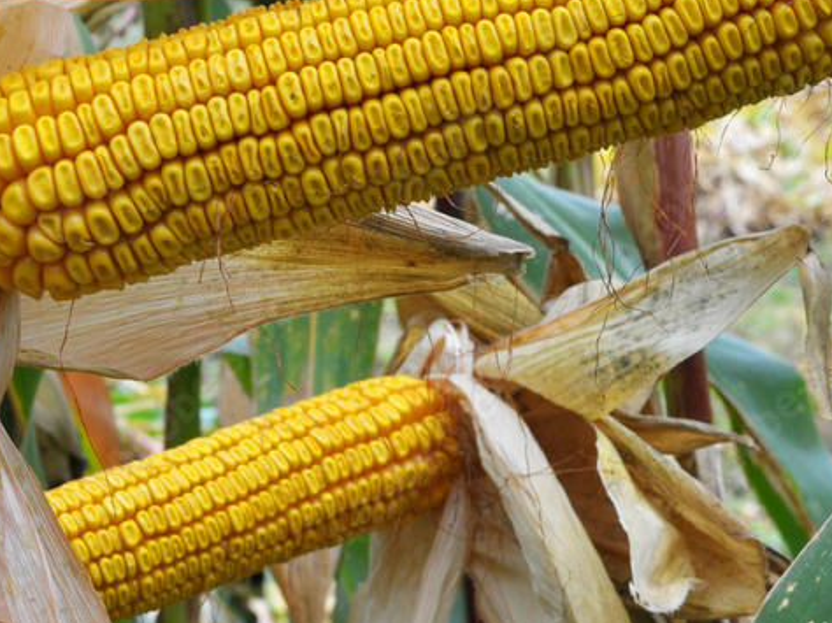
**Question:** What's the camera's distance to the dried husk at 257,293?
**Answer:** 12.6 inches

